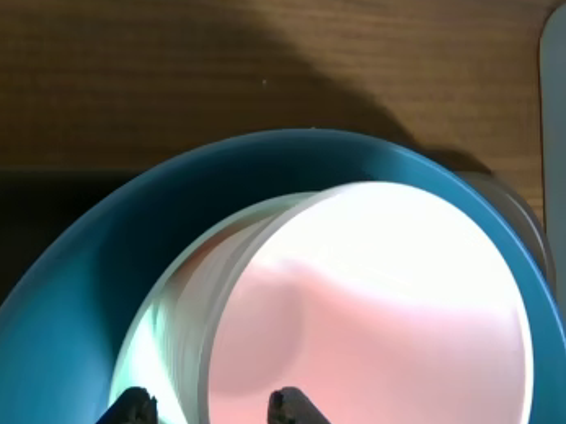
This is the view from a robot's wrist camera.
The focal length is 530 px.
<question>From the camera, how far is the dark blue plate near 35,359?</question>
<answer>approx. 4.7 inches</answer>
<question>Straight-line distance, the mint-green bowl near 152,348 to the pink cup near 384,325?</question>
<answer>approx. 2.4 inches</answer>
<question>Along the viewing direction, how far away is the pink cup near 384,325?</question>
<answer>approx. 5.7 inches</answer>
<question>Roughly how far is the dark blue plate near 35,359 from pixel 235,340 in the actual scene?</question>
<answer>approx. 2.5 inches</answer>
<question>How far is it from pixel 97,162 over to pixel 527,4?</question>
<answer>approx. 8.4 inches</answer>
